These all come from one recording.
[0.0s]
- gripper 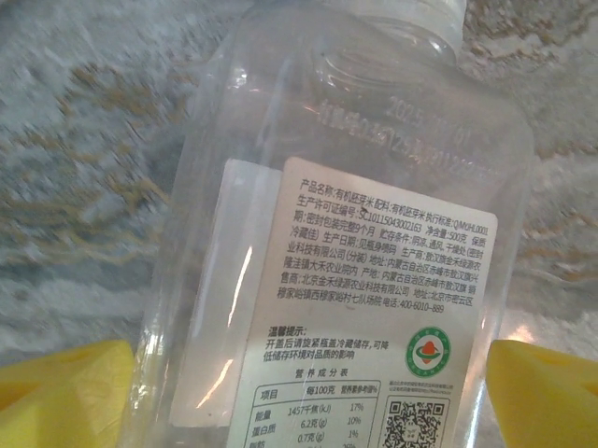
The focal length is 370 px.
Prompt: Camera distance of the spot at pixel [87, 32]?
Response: 12.8 centimeters

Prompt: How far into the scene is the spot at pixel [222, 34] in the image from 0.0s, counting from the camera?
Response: 13.3 centimeters

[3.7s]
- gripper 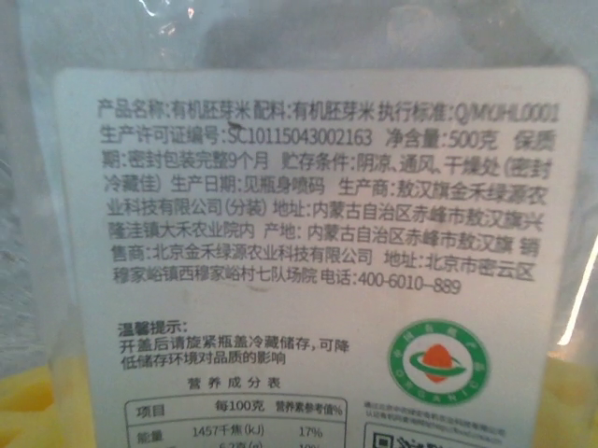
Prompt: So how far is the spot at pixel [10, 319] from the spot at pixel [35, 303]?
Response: 1.6 centimeters

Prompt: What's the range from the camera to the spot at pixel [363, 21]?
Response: 20.4 centimeters

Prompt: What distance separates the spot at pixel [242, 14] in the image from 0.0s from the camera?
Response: 13.3 centimeters

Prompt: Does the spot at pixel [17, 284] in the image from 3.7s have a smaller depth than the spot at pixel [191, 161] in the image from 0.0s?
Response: No

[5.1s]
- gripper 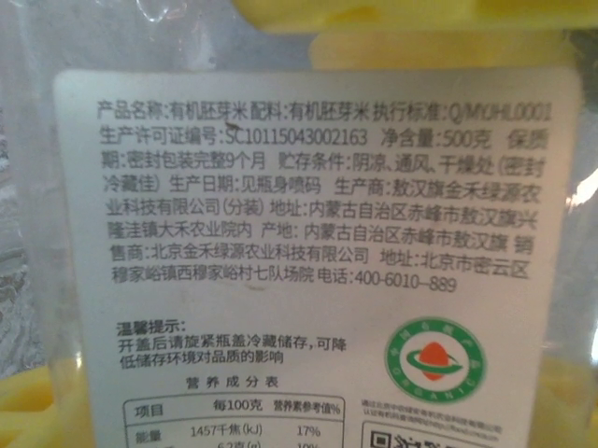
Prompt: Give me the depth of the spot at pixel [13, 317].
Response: 32.1 centimeters

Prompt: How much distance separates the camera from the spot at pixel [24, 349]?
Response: 30.5 centimeters

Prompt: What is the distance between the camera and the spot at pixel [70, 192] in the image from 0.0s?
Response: 13.0 centimeters

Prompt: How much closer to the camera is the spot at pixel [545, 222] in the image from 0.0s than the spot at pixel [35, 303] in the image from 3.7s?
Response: 5.7 centimeters

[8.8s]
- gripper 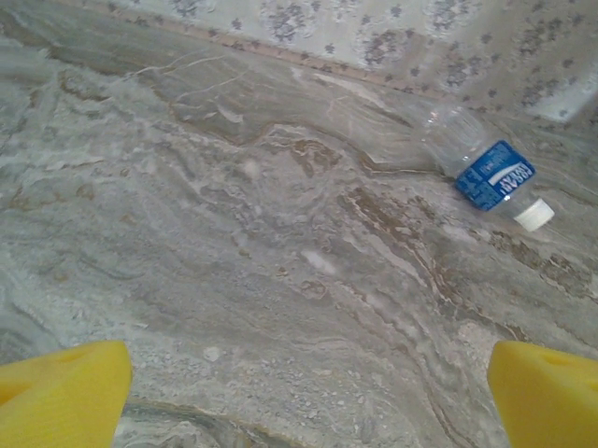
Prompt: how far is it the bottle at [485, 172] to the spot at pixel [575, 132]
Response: 28.9 centimeters

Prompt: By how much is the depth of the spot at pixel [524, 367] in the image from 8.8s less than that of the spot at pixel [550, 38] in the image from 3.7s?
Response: 11.8 centimeters

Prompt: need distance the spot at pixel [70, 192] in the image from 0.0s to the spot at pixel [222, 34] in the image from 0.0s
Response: 7.9 centimeters

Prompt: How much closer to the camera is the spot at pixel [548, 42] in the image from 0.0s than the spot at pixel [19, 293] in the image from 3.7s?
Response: 6.0 centimeters

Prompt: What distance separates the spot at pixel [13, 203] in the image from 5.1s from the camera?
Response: 39.4 centimeters

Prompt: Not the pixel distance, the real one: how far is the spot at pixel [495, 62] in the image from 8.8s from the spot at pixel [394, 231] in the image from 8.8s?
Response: 28.0 centimeters

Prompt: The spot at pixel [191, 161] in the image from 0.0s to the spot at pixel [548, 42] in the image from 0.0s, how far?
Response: 14.8 centimeters

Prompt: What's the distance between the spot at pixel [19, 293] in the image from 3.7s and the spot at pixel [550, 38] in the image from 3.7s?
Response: 32.7 centimeters

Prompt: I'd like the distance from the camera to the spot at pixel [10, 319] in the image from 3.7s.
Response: 20.5 centimeters

